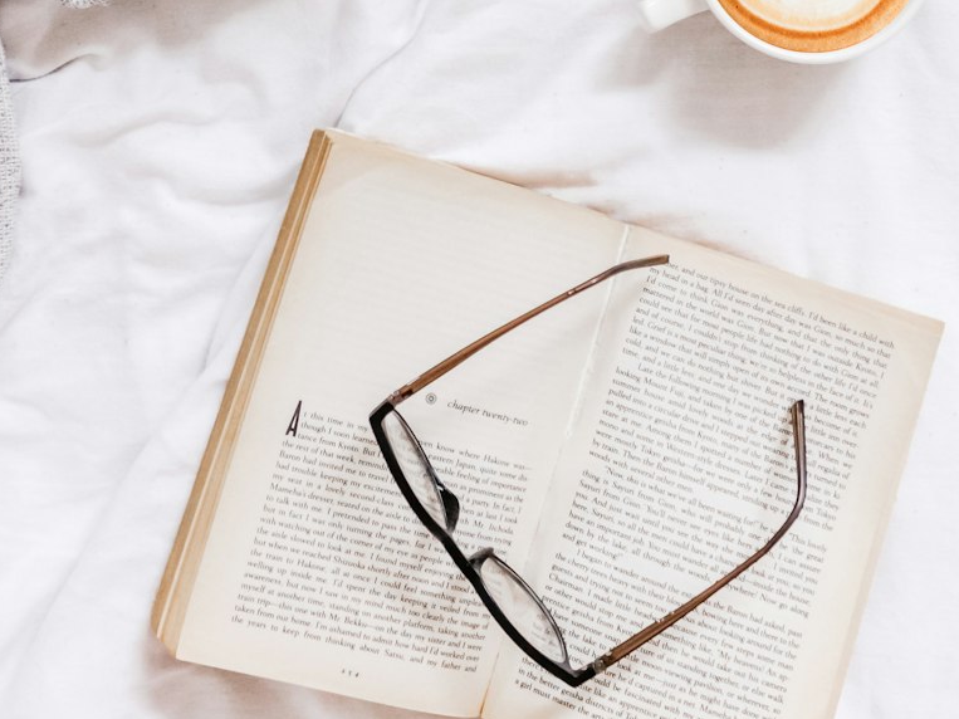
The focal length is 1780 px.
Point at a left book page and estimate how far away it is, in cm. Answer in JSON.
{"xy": [321, 463], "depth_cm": 67.9}
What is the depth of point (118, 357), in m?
0.69
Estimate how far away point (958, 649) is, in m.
0.69
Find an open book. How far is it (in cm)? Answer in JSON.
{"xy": [549, 480], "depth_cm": 68.5}
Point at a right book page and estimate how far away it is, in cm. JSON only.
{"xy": [710, 512], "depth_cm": 68.5}
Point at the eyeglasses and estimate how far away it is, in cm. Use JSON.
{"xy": [487, 562], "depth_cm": 68.1}
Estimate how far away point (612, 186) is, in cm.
69.6
